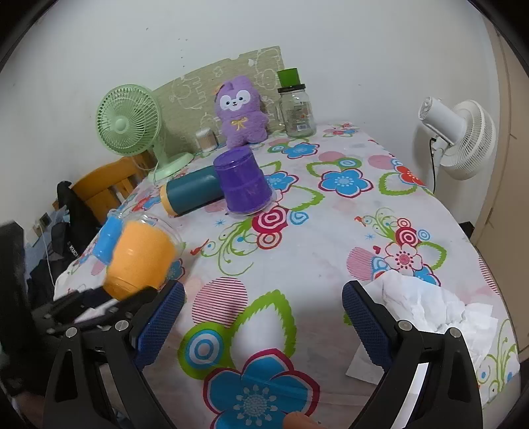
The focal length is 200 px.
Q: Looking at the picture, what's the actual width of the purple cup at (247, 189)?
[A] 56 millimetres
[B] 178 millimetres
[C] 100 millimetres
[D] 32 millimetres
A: [A] 56 millimetres
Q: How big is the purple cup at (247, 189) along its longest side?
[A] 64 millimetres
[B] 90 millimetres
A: [B] 90 millimetres
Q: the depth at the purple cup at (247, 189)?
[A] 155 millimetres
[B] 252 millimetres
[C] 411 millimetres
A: [B] 252 millimetres
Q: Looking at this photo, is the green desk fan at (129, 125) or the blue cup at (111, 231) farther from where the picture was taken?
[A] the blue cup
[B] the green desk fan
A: [B] the green desk fan
